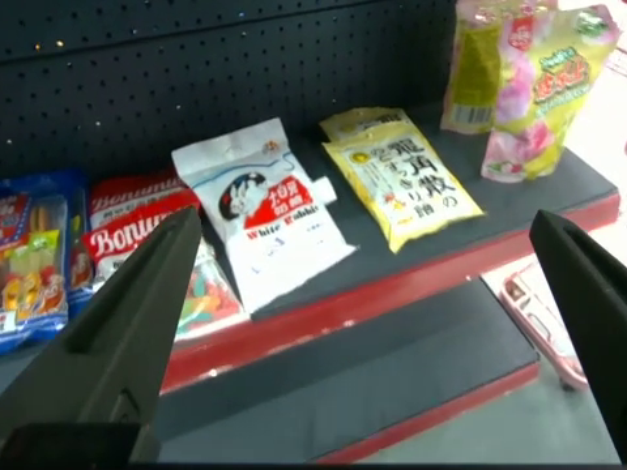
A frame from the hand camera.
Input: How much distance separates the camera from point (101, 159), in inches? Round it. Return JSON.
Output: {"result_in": 22}
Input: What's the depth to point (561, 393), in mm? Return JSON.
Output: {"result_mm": 856}
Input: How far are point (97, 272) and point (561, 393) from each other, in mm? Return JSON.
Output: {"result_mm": 888}
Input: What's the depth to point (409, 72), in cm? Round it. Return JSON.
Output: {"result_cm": 64}
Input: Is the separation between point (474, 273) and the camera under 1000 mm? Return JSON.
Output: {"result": true}
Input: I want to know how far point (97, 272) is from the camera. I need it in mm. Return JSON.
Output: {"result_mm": 450}
